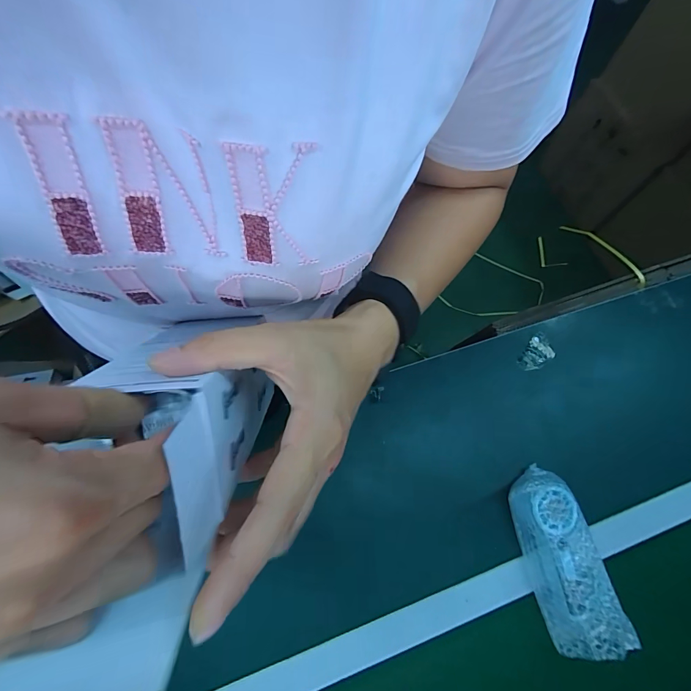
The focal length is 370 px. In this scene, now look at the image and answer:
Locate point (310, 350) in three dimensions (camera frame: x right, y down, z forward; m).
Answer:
(-0.018, 0.002, 0.194)

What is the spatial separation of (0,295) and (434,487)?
1.154 meters

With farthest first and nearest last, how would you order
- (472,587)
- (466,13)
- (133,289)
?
(472,587) > (133,289) > (466,13)

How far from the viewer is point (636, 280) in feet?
2.265

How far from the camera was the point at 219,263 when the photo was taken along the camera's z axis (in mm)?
181

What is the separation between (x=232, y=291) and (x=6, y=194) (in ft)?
0.314

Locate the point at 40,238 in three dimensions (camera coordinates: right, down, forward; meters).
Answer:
(-0.126, -0.044, 0.151)

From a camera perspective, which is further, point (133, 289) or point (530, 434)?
point (530, 434)

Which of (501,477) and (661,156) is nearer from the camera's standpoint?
(501,477)

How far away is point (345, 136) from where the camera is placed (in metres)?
0.148

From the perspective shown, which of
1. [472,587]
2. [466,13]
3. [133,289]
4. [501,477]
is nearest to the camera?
[466,13]

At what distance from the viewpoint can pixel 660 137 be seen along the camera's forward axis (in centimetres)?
130.3

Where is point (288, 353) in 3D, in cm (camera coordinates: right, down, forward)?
(-2.9, 0.4, 18.9)

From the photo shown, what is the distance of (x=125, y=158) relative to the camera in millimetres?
143

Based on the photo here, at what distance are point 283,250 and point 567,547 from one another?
50.5 centimetres

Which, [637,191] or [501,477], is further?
[637,191]

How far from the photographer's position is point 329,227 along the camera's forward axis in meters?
0.172

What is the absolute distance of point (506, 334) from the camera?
0.629 meters

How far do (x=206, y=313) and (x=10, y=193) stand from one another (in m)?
0.130

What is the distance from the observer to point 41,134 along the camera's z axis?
12.9 cm

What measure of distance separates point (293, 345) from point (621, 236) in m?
1.602

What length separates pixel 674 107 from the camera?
4.239 ft

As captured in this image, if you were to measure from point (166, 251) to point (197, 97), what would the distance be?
0.069 metres
